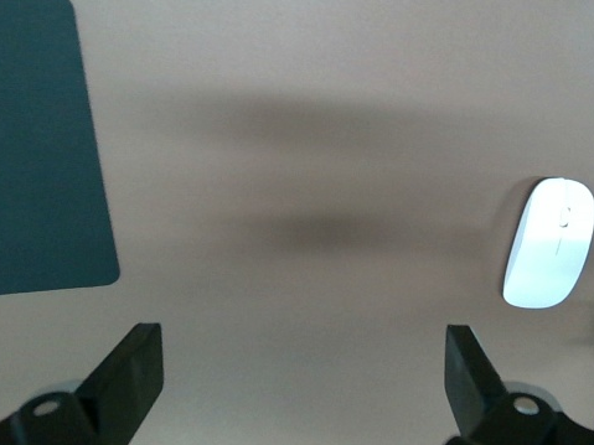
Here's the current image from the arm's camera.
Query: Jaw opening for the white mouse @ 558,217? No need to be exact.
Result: 6cm
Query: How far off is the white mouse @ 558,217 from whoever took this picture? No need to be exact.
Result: 36cm
